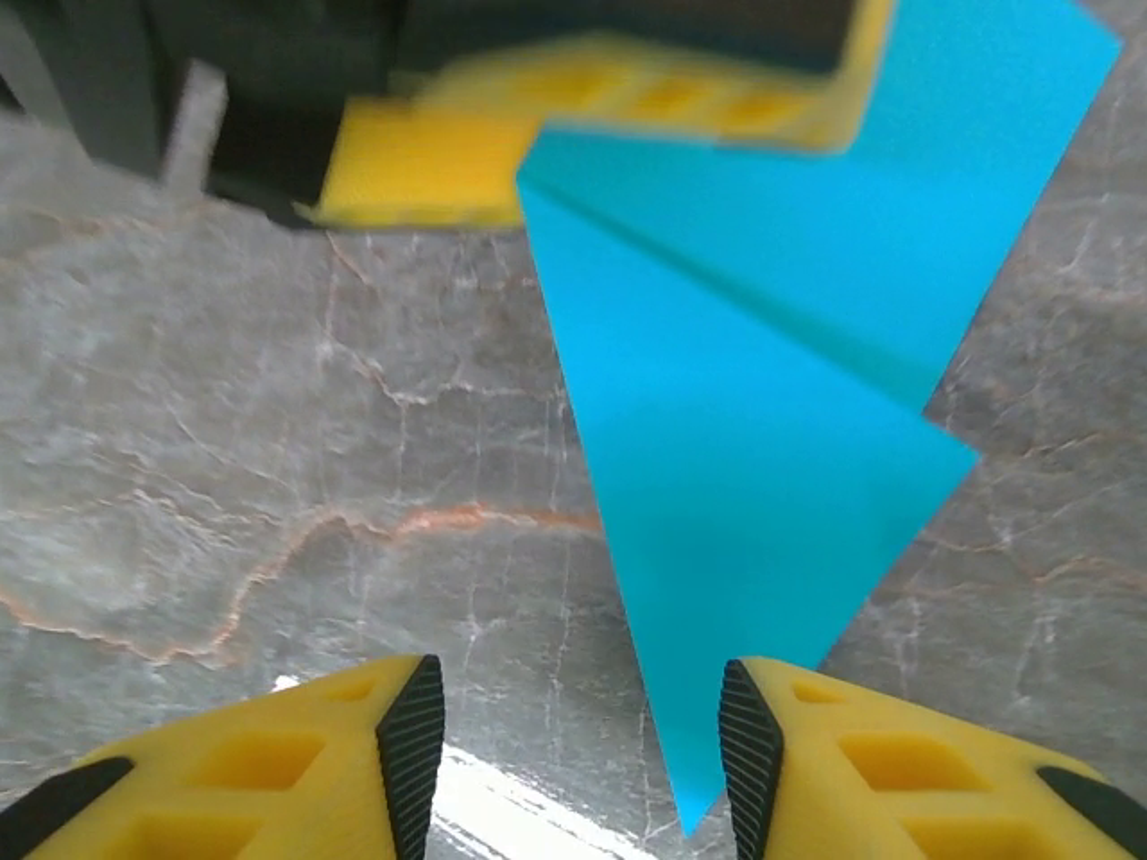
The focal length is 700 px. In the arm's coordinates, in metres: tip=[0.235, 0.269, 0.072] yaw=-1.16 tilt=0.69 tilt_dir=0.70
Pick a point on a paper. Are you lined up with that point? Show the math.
Paper: at (762, 312)
Where the gripper would land if lowered straight down: (641, 645)
Error right in the image ≈ 0.027 m
Error up in the image ≈ 0.068 m
Image right, in the arm's axes = (cos(yaw), sin(yaw)) = (cos(-1.16), sin(-1.16)) = (0.399, -0.917)
Image up, in the arm's axes = (-sin(yaw), cos(yaw)) = (0.917, 0.399)
Move = error right × image right + error up × image up = 0.027 × (0.399, -0.917) + 0.068 × (0.917, 0.399) = (0.073, 0.002) m
New position = tip + move = (0.235, 0.269) + (0.073, 0.002) = (0.308, 0.271) m
Distance to move = √(0.073² + 0.002²) = 0.073 m
Lined up (within 0.02 m)? 0.073 ≥ 0.02, so no
